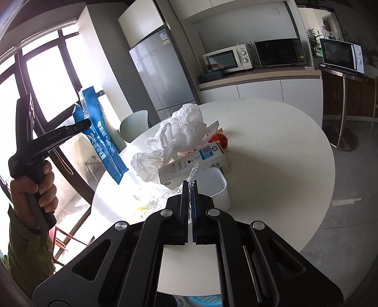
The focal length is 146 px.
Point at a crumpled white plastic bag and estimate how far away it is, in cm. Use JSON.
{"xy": [179, 135], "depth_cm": 25.1}
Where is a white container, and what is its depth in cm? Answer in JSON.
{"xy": [218, 186], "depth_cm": 23.6}
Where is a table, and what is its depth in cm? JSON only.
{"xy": [284, 151], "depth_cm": 27.8}
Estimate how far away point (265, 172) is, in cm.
25.9
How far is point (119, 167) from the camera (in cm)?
28.7
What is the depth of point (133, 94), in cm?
148.9
